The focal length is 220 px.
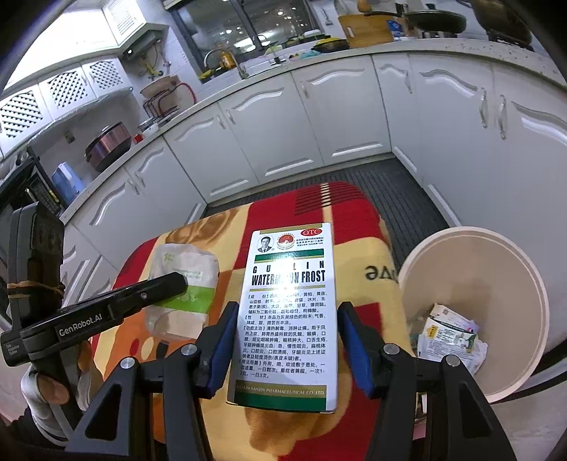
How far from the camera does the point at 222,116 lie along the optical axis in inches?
43.15

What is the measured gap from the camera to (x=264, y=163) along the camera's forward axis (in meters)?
1.35

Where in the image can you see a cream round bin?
[475,270]

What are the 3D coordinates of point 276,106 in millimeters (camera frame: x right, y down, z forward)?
(-44, -834, 1057)

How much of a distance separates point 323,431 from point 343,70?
1.38 m

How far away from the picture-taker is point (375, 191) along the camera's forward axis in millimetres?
1084

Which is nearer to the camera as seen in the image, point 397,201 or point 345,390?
point 345,390

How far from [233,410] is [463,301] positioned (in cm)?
47.1

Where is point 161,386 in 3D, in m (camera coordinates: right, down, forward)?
(-0.046, 0.050, 0.061)

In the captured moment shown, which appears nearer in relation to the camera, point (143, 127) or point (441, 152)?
point (441, 152)

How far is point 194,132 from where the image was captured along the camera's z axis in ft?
3.83

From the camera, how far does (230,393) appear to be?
0.272 ft

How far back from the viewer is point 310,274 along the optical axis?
0.11m

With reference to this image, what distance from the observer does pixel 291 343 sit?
91mm

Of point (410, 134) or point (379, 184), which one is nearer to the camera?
point (410, 134)

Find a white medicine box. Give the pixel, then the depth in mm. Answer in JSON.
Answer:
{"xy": [289, 312], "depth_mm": 100}

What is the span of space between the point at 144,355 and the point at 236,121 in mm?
1289

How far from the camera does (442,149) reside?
22.77 inches

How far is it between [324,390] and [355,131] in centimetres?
139.3
